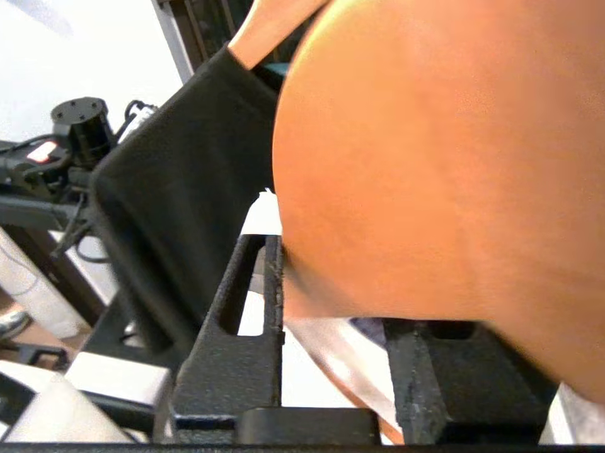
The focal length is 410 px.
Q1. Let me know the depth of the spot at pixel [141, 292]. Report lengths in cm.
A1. About 30.2 centimeters

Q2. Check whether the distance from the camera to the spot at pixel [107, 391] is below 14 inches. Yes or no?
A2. No

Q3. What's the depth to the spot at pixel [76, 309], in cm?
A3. About 143.1 centimeters

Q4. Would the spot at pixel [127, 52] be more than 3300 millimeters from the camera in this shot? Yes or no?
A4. No

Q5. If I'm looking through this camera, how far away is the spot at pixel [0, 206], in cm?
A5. About 51.1 centimeters

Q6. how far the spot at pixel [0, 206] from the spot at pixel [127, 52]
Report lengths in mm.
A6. About 1071 millimeters

